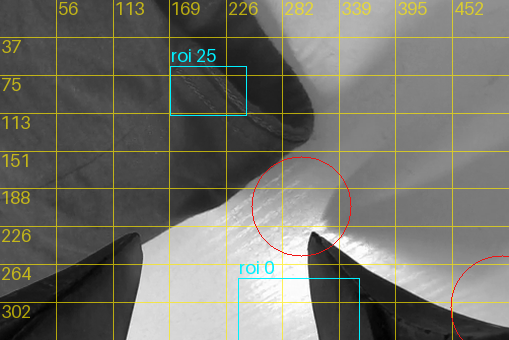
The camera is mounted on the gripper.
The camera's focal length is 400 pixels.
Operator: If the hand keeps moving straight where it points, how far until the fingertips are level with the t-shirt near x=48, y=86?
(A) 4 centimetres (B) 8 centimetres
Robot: B
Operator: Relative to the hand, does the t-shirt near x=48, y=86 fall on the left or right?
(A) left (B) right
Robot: A
